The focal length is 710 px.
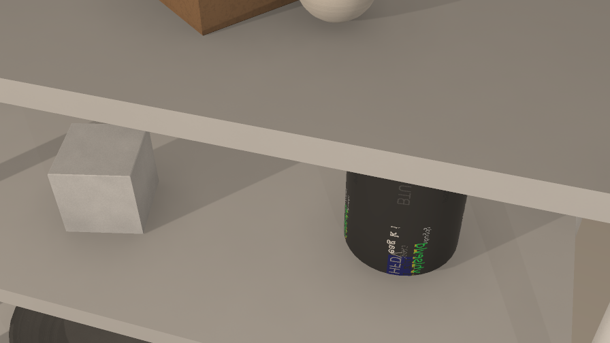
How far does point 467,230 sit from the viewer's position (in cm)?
46.5

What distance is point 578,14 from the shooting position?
1.137ft

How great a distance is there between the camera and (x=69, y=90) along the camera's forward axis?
302mm

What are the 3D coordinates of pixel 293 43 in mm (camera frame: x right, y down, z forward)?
(-5, -59, 328)

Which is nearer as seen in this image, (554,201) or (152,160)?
(554,201)

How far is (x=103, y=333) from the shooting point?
598 mm

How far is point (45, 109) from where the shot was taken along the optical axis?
31.4 centimetres

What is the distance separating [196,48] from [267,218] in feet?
0.570

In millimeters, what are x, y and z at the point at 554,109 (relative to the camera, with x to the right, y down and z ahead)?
(101, -25, 290)

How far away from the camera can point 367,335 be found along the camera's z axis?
404 millimetres

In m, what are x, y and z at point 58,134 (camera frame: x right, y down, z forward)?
(-0.187, -0.028, 0.542)

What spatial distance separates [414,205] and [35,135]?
308 millimetres

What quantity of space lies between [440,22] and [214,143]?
0.127 metres

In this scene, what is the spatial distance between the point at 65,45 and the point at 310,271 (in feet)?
0.653

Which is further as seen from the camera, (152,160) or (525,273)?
(152,160)

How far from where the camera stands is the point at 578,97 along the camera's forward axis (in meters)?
0.296

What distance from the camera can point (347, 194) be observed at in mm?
425

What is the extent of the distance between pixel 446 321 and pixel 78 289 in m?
0.220

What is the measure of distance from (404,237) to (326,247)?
65 mm

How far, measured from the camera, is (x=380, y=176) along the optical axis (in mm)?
280

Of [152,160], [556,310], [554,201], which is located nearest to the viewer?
[554,201]

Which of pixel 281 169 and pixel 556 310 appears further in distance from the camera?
pixel 281 169

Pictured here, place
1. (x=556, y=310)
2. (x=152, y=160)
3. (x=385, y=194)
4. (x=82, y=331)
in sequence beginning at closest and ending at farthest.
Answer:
(x=385, y=194) < (x=556, y=310) < (x=152, y=160) < (x=82, y=331)
